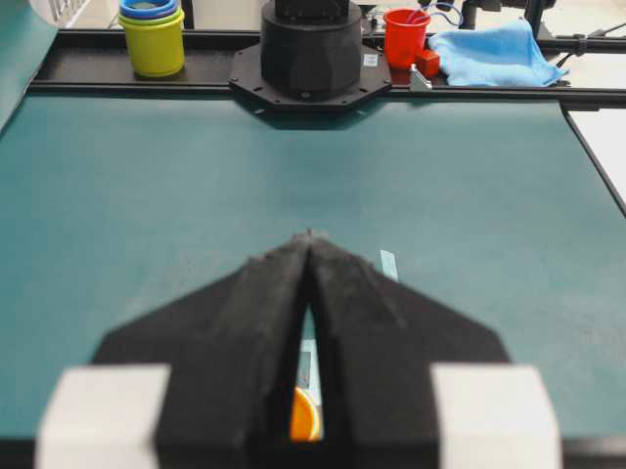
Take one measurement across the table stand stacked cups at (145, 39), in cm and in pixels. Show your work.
Actual size ≈ 6.6 cm
Endpoints: (125, 39), (182, 39)
Size in the image = 182 − 125 = 57 px
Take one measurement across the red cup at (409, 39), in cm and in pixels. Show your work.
Actual size ≈ 4.8 cm
Endpoints: (384, 39), (424, 39)
Size in the image = 424 − 384 = 40 px
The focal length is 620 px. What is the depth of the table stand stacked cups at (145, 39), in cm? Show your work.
Distance from the camera = focal length × actual size ÷ size in the image = 620 × 6.6 ÷ 57 = 71.8 cm
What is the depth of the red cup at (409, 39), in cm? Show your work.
Distance from the camera = focal length × actual size ÷ size in the image = 620 × 4.8 ÷ 40 = 74.4 cm
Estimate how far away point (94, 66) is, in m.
0.788
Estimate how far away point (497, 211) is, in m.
0.563
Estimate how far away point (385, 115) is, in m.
0.704
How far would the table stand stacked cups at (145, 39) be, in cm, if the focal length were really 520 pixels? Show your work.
Distance from the camera = focal length × actual size ÷ size in the image = 520 × 6.6 ÷ 57 = 60.2 cm
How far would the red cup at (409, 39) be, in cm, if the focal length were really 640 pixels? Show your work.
Distance from the camera = focal length × actual size ÷ size in the image = 640 × 4.8 ÷ 40 = 76.8 cm
